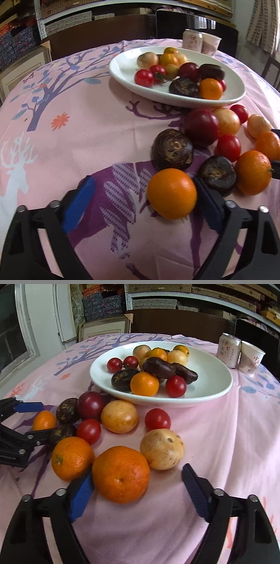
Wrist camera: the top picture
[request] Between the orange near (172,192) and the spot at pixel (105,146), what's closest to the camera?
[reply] The orange near (172,192) is in front.
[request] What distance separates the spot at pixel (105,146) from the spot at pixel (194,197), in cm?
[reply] I get 10.1 cm.
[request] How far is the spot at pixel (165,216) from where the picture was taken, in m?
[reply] It's about 0.087 m away.
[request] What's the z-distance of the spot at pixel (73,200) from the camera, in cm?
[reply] That's 7.3 cm.
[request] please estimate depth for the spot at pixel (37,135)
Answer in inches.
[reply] Approximately 6.0 in.
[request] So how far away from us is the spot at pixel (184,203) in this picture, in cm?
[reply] That's 8.1 cm.
